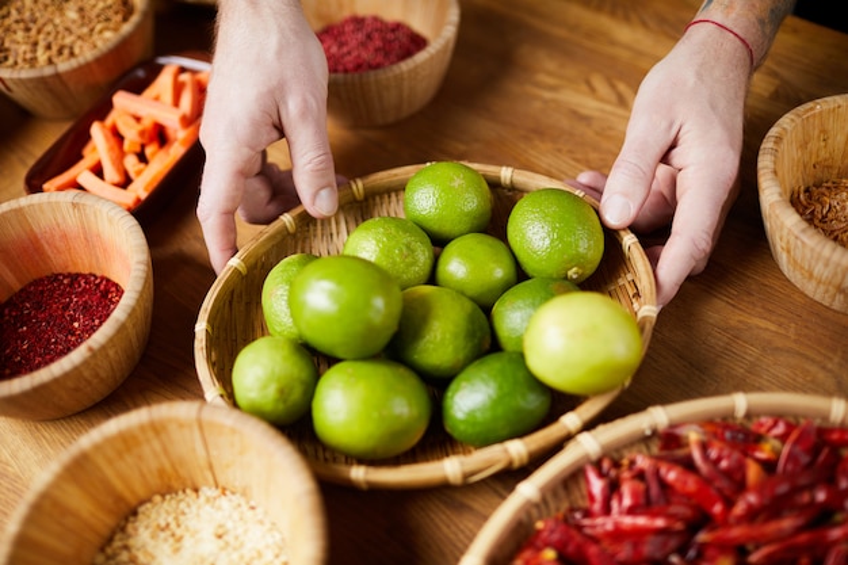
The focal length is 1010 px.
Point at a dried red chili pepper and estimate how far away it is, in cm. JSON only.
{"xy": [757, 530], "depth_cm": 45.8}
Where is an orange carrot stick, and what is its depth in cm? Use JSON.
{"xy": [149, 109], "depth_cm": 72.3}
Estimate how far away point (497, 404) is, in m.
0.503
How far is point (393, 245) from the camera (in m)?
0.575
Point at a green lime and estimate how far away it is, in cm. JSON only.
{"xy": [370, 408], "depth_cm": 49.8}
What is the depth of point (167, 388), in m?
0.599
